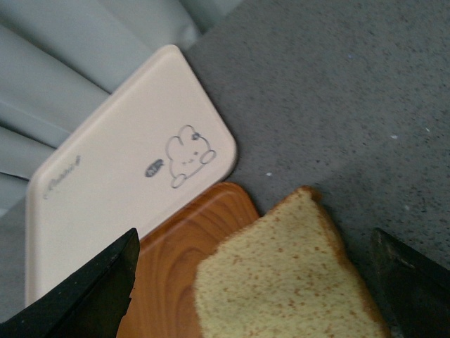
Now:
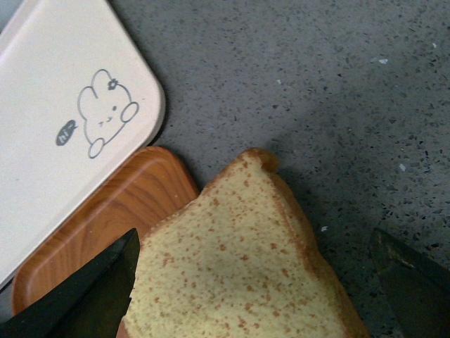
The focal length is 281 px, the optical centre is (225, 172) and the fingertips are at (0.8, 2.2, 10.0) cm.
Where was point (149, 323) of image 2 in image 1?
[217, 307]
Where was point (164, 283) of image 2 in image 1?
[233, 277]
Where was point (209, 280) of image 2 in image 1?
[269, 273]
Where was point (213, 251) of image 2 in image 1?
[273, 253]
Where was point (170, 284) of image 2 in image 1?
[237, 277]
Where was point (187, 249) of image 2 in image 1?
[253, 252]
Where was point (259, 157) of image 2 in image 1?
[309, 191]
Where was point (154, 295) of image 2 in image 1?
[223, 286]
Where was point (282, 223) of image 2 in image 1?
[323, 233]
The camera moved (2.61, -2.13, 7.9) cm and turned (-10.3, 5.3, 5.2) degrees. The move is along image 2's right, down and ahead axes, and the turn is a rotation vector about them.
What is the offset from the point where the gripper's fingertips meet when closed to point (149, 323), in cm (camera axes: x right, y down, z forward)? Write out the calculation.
Match in image 1: (217, 307)
Lens distortion: small
Without the rotation = (217, 307) rotated by (10.3, -5.3, -5.2) degrees = (202, 251)
Disparity in y = 251 - 323 = -72 px
Pixels from centre = 251 - 172 = 79 px
Depth = (focal length * move down - pixels from centre * move ahead) / disparity = (281 * (-2.13) - 79 * 7.9) / (-72) = (-598.53 - 624.1) / (-72) = -1222.63 / (-72) = 17.0 cm
Right of the camera = (x - centre x) * depth / focal length = (149 - 225) * 17.0 / 281 = -4.6 cm
Down from the camera = (y - centre y) * depth / focal length = (323 - 172) * 17.0 / 281 = 9.1 cm
Offset = (right, down, depth) - fingertips = (-4.6, 9.1, 17.0) - (0.8, 2.2, 10.0) = (-5.4, 6.9, 7.0) cm
Would closing now pinch that exact spot? no
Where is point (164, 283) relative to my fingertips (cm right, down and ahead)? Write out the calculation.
Match in image 1: (233, 277)
Lens distortion: small
Without the rotation = (233, 277) rotated by (10.3, -5.3, -5.2) degrees = (214, 223)
Disparity in y = 223 - 283 = -60 px
Pixels from centre = 223 - 172 = 51 px
Depth = (focal length * move down - pixels from centre * move ahead) / disparity = (281 * (-2.13) - 51 * 7.9) / (-60) = (-598.53 - 402.9) / (-60) = -1001.43 / (-60) = 16.7 cm
Right of the camera = (x - centre x) * depth / focal length = (164 - 225) * 16.7 / 281 = -3.6 cm
Down from the camera = (y - centre y) * depth / focal length = (283 - 172) * 16.7 / 281 = 6.6 cm
Offset = (right, down, depth) - fingertips = (-3.6, 6.6, 16.7) - (0.8, 2.2, 10.0) = (-4.4, 4.4, 6.7) cm
Would closing now pinch that exact spot? no
